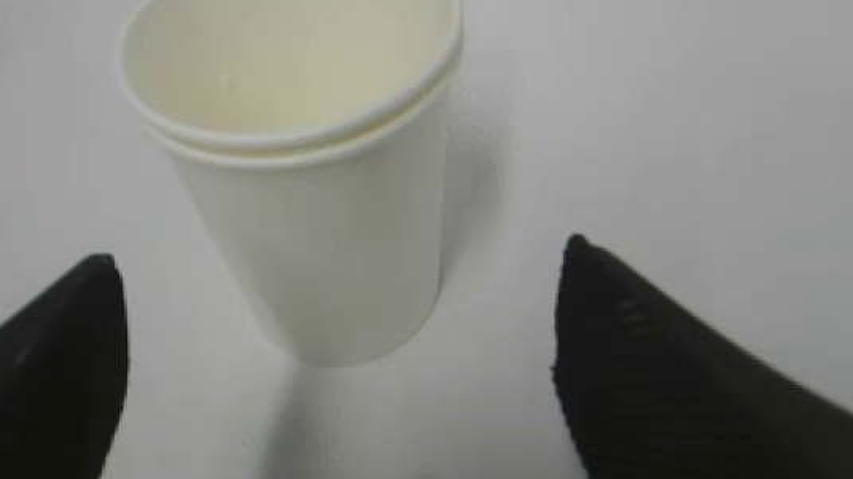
What planar move lines the claw up with the cup near (304, 148), no forward motion? [millimeters]
=> left: 6 mm; up: 11 mm
What's the approach-axis offset to the cup near (304, 148) from the fingertips? [millimeters]
=> 31 mm
